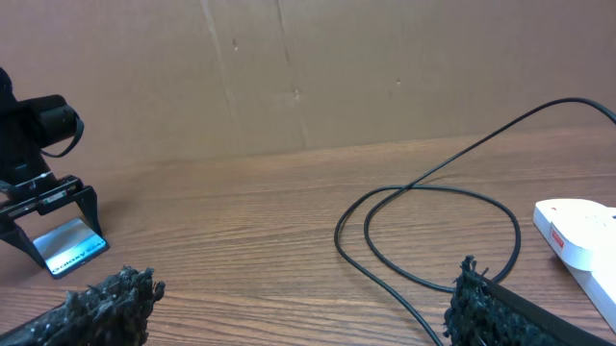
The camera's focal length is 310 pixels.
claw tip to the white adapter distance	292 millimetres.
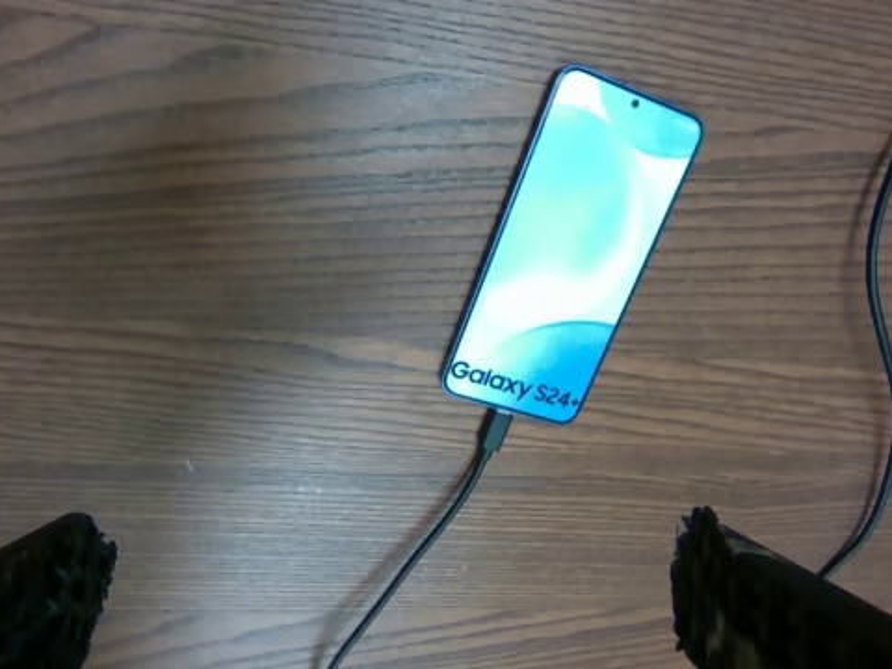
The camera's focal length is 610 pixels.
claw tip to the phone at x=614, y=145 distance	237 millimetres.
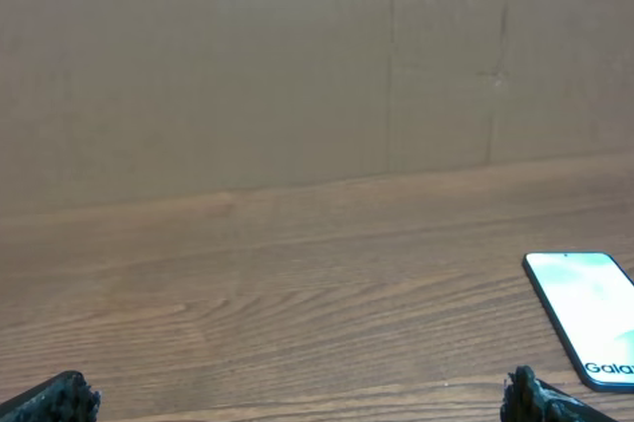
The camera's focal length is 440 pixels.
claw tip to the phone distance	315 millimetres.
